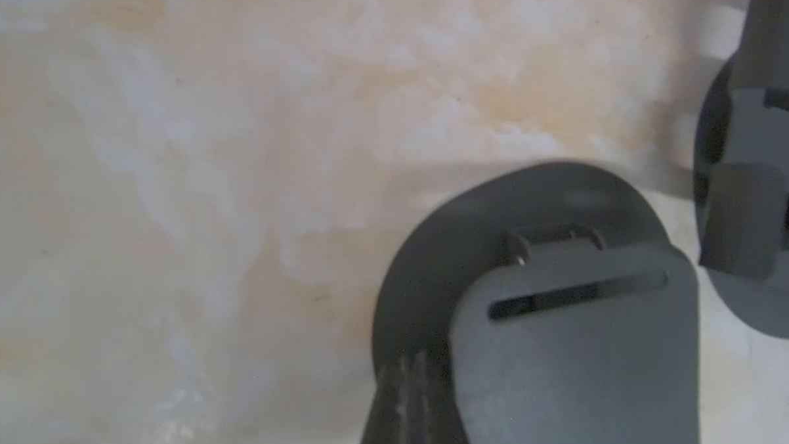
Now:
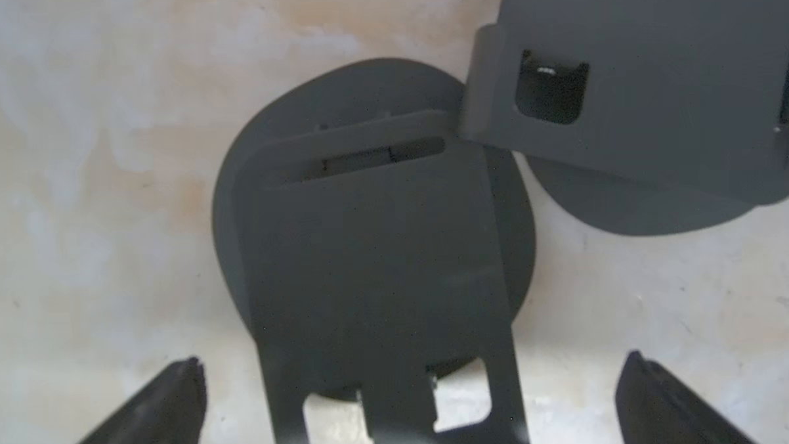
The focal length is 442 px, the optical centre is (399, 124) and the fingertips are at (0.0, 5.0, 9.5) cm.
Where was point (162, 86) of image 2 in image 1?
[343, 184]
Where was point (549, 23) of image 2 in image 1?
[785, 155]
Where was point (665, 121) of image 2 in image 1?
out of view
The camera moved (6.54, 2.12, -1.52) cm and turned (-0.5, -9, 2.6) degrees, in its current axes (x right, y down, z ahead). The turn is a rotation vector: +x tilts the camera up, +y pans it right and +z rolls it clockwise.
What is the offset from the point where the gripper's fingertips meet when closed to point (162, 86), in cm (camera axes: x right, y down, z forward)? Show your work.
In image 1: (343, 184)
Lens distortion: small
Corrected for the turn = (343, 184) rotated by (0.5, 9, -2.6) degrees = (415, 181)
Disparity in x = 415 − 162 = 253 px
Pixels from centre = 415 − 399 = 16 px
Depth = (focal length × move right − pixels from centre × move ahead) / disparity = (442 × 6.54 − 16 × (-1.52)) / 253 = (2890.68 − (-24.32)) / 253 = 2915 / 253 = 11.5 cm
Right of the camera = (x − centre x) × depth / focal length = (162 − 399) × 11.5 / 442 = -6.2 cm
Down from the camera = (y − centre y) × depth / focal length = (86 − 124) × 11.5 / 442 = -1.0 cm
From the fingertips = (right, down, depth) − fingertips = (-6.2, -1.0, 11.5) − (0.0, 5.0, 9.5) = (-6.2, -6.0, 2.0) cm
Would closing now pinch that exact spot? no
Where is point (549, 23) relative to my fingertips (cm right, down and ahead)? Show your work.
In image 1: (785, 155)
Lens distortion: small
Corrected for the turn = (785, 155) rotated by (0.5, 9, -2.6) degrees = (929, 134)
Disparity in x = 929 − 549 = 380 px
Pixels from centre = 929 − 399 = 530 px
Depth = (focal length × move right − pixels from centre × move ahead) / disparity = (442 × 6.54 − 530 × (-1.52)) / 380 = (2890.68 − (-805.6)) / 380 = 3696.28 / 380 = 9.7 cm
Right of the camera = (x − centre x) × depth / focal length = (549 − 399) × 9.7 / 442 = 3.3 cm
Down from the camera = (y − centre y) × depth / focal length = (23 − 124) × 9.7 / 442 = -2.2 cm
From the fingertips = (right, down, depth) − fingertips = (3.3, -2.2, 9.7) − (0.0, 5.0, 9.5) = (3.3, -7.2, 0.2) cm
Would closing now pinch that exact spot? no
